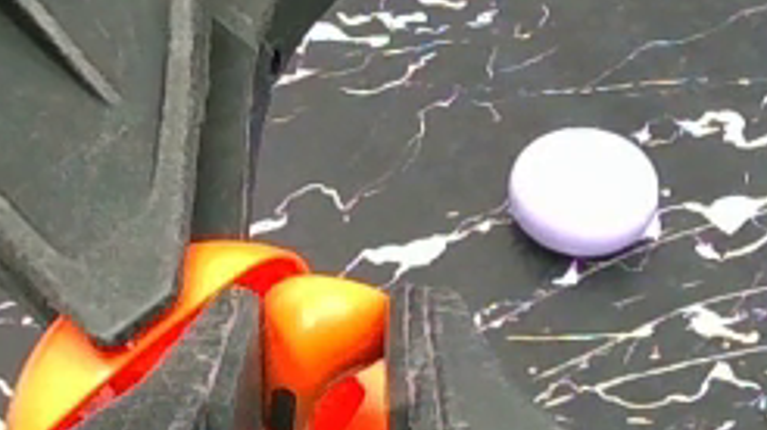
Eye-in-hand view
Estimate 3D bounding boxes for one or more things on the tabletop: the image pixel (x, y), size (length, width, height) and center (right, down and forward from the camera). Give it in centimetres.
white round object: [575, 191]; [4.7, 4.4, 2.2]; [6.6, -0.4, 40.9] cm

